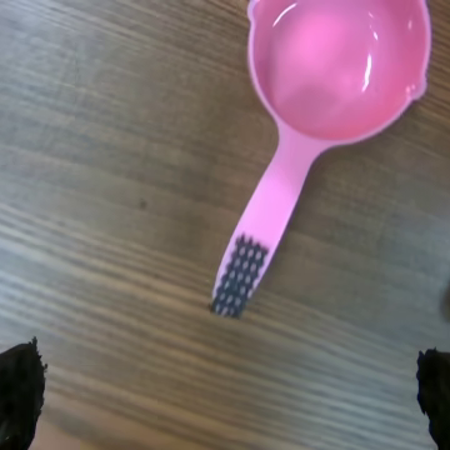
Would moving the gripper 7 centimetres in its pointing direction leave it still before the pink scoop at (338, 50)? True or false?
true

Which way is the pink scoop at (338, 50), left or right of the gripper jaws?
right

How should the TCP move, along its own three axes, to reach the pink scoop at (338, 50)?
4.5 centimetres to the right, 6.3 centimetres up, 13.3 centimetres forward

